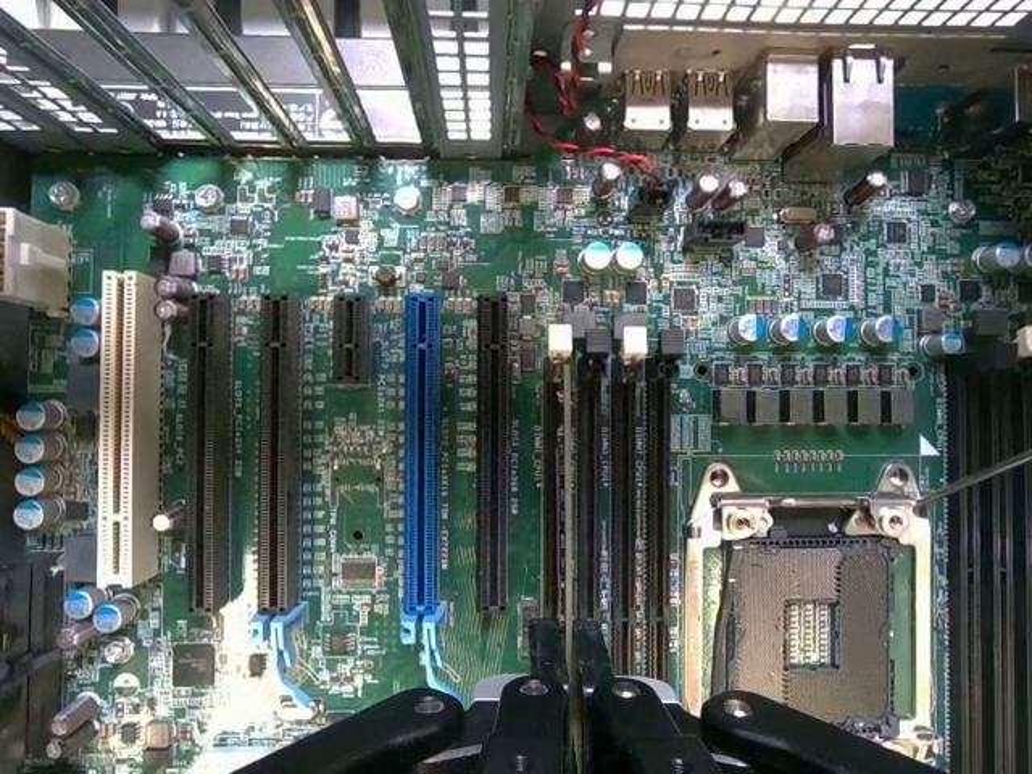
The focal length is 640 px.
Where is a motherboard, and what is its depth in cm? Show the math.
Position in the image: (403, 411)
Endpoints: (63, 465), (942, 460)
Apparent size = √((942 - 63)² + (465 - 460)²) = 879 px
Real size ≈ 26.3 cm
Distance = focal length · real size / apparent size = 640 · 26.3 / 879 = 19.1 cm
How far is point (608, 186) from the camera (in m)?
0.185
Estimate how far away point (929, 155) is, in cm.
19.6
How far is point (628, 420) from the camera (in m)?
0.188
